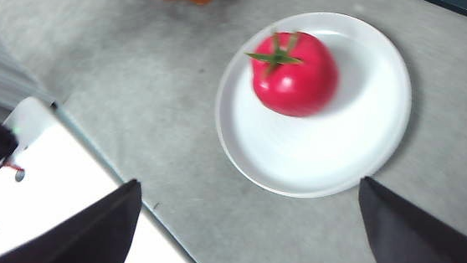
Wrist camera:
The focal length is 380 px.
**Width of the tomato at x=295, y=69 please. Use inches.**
2.9 inches

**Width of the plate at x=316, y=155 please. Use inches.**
7.3 inches

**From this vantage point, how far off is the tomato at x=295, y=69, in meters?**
0.316 meters

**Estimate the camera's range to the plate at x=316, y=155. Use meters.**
0.346 meters

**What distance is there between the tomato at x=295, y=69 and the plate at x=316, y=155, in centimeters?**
8.6 centimeters

